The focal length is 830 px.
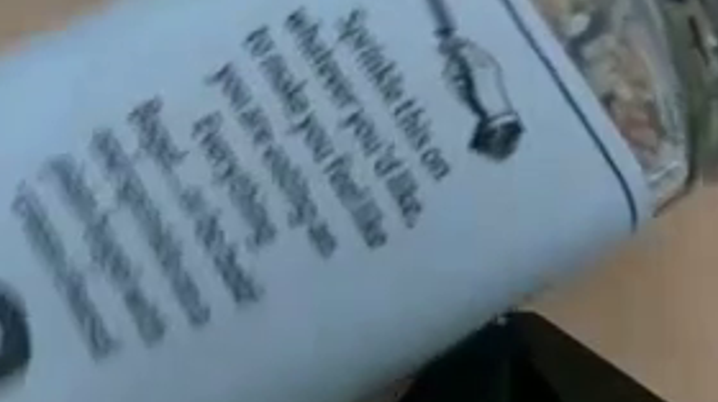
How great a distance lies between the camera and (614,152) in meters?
0.079

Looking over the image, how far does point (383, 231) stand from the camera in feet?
0.243

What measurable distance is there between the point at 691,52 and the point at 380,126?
34 millimetres

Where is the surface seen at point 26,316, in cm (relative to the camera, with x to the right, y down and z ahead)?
(-2.7, 1.0, 7.0)

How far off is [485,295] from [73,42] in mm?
45

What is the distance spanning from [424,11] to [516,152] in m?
0.016

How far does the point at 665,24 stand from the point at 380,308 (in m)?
0.040

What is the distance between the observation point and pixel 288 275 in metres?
0.073

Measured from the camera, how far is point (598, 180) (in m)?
0.078

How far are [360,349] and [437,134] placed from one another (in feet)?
0.068

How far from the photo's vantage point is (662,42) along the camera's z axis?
0.081 m

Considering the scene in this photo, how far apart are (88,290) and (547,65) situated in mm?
45

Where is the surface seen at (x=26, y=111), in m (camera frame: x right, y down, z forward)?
(-0.029, -0.008, 0.075)

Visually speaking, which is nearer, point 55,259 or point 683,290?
point 55,259

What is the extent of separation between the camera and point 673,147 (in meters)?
0.082

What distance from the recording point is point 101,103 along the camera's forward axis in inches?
2.95

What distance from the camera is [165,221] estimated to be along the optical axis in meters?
0.072

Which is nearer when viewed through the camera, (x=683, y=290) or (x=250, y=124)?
(x=250, y=124)

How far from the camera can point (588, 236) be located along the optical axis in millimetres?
80

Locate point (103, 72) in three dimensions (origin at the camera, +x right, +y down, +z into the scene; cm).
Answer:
(-2.3, -1.2, 7.6)

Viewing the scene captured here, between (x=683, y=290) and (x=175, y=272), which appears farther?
(x=683, y=290)
